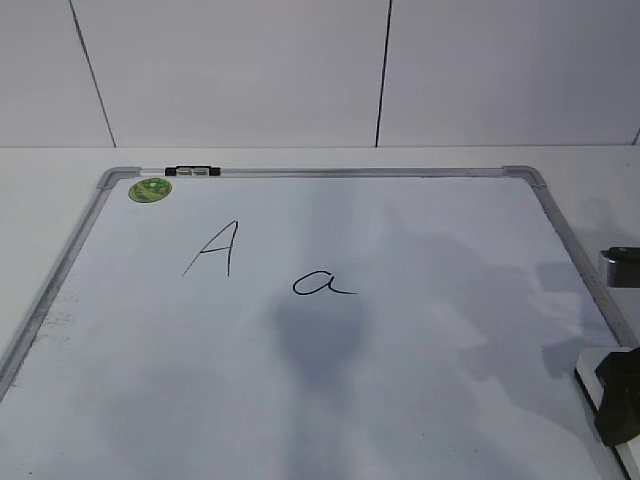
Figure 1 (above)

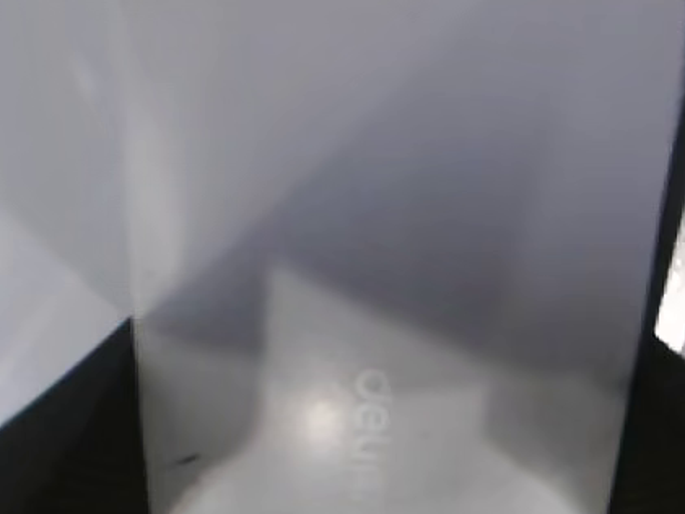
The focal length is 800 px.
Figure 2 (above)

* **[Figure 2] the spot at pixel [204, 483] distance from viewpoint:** 106 mm
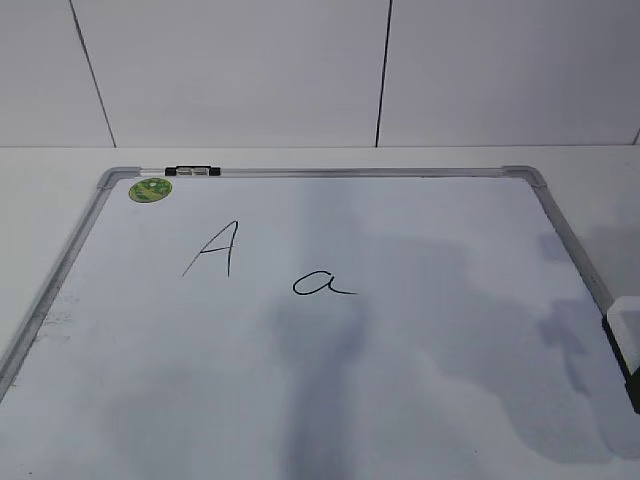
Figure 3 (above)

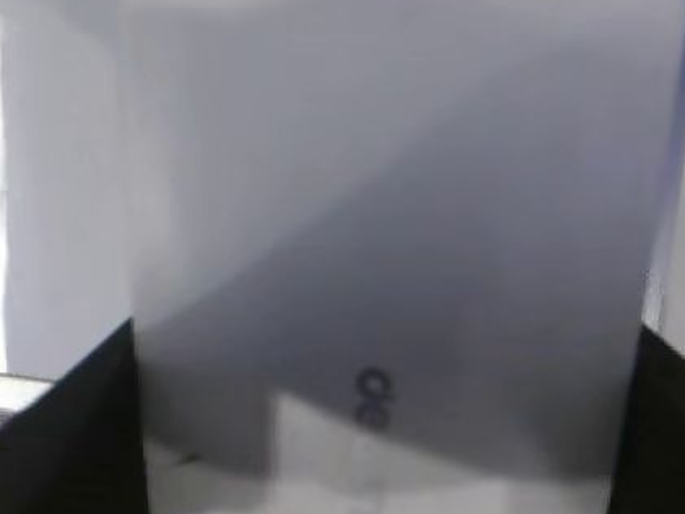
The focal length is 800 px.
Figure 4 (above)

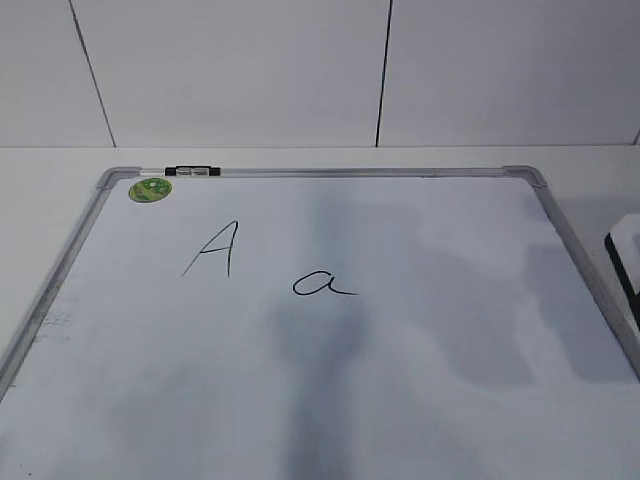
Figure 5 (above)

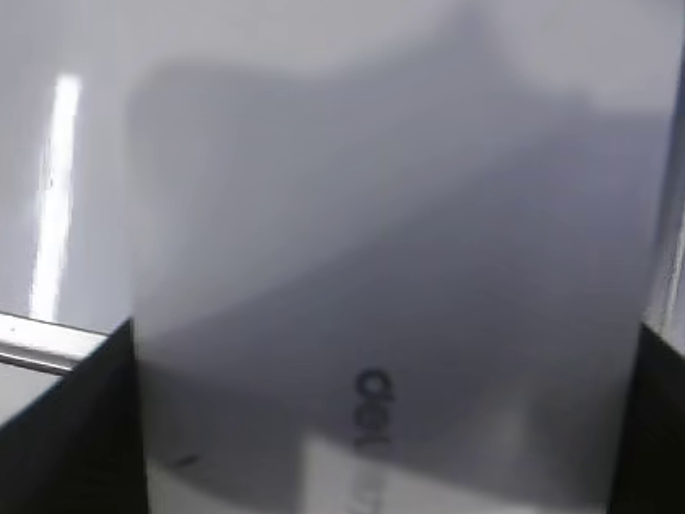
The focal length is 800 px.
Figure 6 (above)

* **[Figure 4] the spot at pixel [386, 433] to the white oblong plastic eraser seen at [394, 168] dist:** 34 mm
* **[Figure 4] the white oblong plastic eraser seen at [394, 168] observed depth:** 87 mm
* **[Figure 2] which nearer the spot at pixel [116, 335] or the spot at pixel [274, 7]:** The spot at pixel [274, 7]
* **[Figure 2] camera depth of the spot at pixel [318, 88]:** 85 mm
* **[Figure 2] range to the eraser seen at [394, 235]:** 91 mm
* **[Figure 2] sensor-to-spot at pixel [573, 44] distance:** 82 mm
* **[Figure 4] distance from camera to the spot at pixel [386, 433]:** 100 mm
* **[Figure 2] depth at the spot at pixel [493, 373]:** 97 mm
